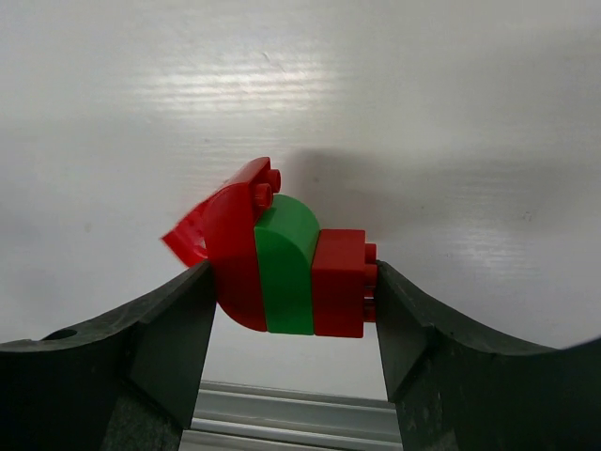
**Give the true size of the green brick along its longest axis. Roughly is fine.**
About 2 inches.

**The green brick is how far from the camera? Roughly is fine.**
About 5 inches.

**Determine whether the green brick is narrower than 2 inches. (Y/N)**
Y.

